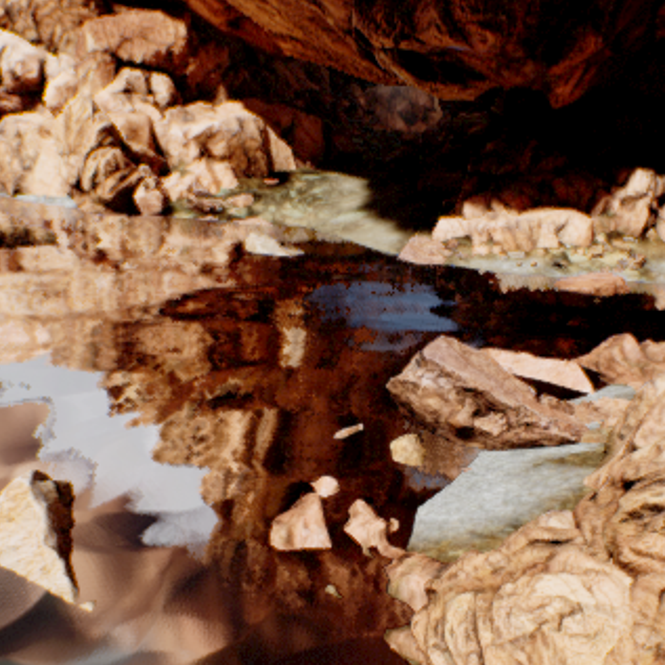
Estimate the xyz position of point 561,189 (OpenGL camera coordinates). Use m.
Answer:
(16.12, 9.61, -47.31)

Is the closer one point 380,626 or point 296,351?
point 380,626

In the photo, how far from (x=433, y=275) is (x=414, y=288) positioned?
432cm

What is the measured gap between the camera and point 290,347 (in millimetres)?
24684

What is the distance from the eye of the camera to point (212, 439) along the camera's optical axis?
1677 cm

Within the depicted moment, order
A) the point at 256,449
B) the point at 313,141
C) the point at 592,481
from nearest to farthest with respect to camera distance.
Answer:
1. the point at 592,481
2. the point at 256,449
3. the point at 313,141

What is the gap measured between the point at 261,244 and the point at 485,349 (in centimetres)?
2317

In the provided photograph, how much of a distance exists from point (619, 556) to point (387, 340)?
18277 mm

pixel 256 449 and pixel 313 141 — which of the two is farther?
pixel 313 141

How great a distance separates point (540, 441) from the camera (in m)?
16.0

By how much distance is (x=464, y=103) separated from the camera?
75.8 meters

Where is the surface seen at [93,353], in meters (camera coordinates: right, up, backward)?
(-7.70, -0.89, -22.90)

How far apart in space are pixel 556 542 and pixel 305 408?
10.7 metres

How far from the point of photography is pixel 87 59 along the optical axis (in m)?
64.5

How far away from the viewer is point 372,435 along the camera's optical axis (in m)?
17.4

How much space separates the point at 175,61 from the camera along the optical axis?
68179mm

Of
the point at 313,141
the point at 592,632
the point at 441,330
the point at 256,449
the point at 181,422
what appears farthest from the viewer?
the point at 313,141

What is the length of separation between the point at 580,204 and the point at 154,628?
4439cm

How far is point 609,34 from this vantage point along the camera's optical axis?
40372 millimetres

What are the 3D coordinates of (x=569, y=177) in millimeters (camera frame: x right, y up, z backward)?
(16919, 10613, -47985)

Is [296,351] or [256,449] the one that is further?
[296,351]

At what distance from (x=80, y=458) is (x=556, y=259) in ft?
118

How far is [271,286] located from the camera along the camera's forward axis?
34518 mm
